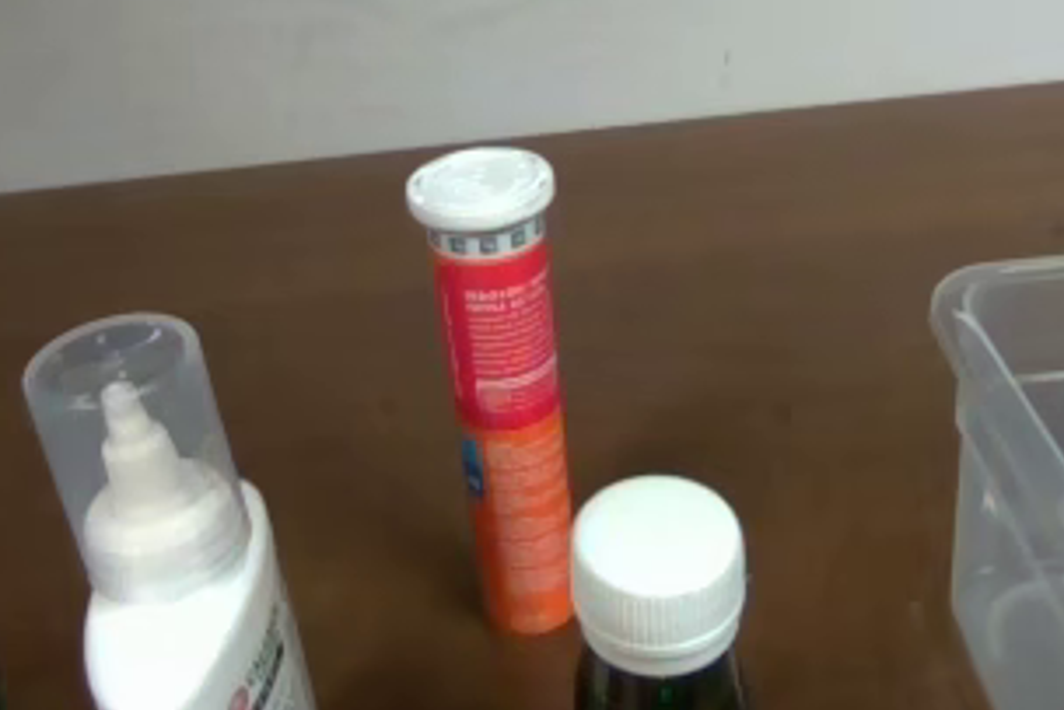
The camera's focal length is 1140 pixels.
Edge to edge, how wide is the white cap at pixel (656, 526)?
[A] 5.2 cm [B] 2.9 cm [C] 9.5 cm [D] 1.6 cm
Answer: [B]
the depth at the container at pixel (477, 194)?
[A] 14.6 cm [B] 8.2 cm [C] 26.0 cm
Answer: [C]
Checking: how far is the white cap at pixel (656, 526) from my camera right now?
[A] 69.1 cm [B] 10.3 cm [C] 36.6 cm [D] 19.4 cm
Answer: [D]
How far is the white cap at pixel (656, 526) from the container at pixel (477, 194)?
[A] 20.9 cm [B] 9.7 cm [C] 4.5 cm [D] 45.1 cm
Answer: [B]
